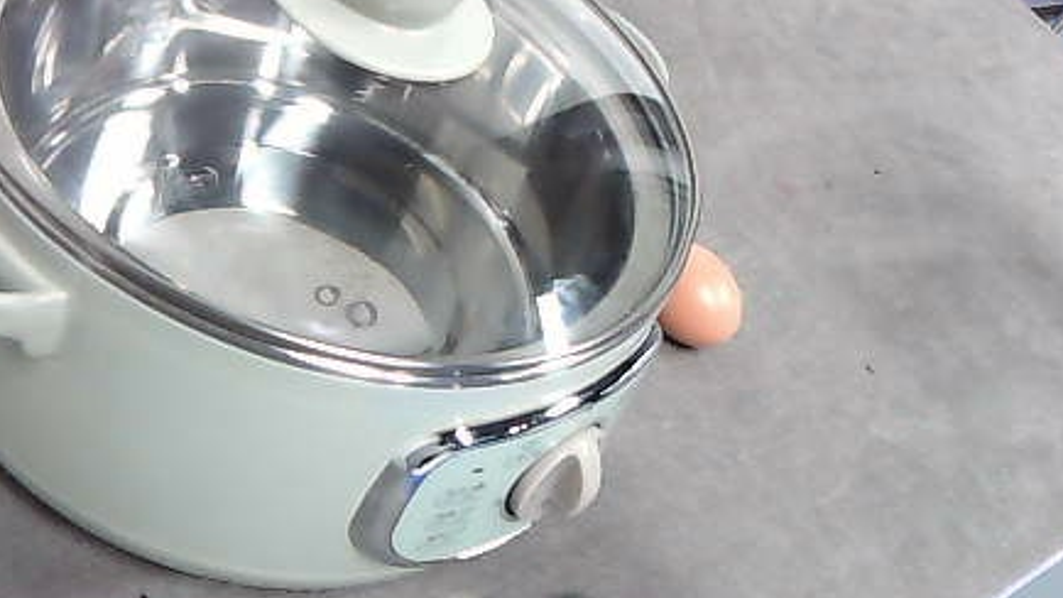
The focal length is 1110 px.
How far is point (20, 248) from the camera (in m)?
0.28
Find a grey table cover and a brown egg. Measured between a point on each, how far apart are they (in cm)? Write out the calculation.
Grey table cover: pixel (1010, 312), depth ≈ 68.1 cm
Brown egg: pixel (701, 317), depth ≈ 53.7 cm
Gap in the image plane ≈ 21.2 cm
Depth gap = 68.1 − 53.7 = 14.4 cm
Straight-line distance = √(gap in the image plane² + depth gap²) = √(21.2² + 14.4²) = 25.6 cm
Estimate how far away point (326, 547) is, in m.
0.34
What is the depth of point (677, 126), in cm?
40.0
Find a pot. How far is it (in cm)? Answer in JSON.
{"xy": [302, 219], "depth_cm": 47.4}
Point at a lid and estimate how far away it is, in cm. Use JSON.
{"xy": [270, 79], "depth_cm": 43.3}
